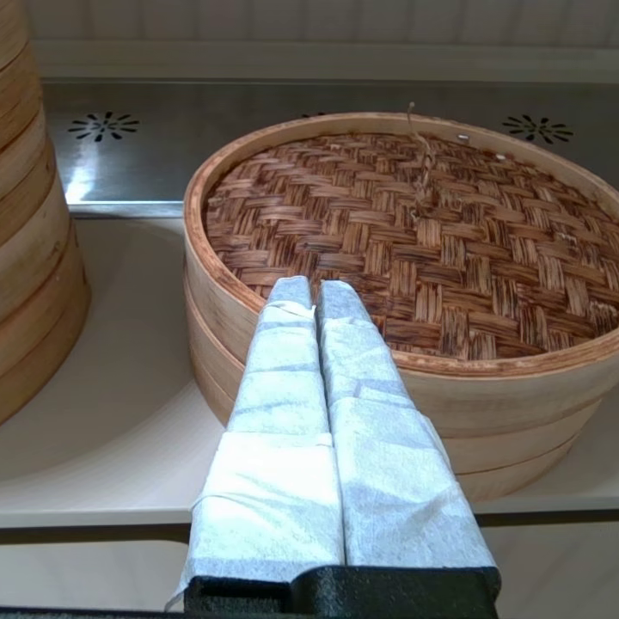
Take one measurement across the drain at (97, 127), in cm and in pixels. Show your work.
Physical size ≈ 7.6 cm
Opposite edges: (68, 130), (139, 123)
Size in pixels = √((139 − 68)² + (130 − 123)²) = 71 px
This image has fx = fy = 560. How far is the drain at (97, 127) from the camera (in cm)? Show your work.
Depth = focal length × physical size ÷ size in pixels = 560 × 7.6 ÷ 71 = 59.9 cm
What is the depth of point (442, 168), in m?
0.36
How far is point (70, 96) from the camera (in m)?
0.65
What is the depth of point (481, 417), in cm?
24.9
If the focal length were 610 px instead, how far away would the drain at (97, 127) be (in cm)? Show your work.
Depth = focal length × physical size ÷ size in pixels = 610 × 7.6 ÷ 71 = 65.3 cm
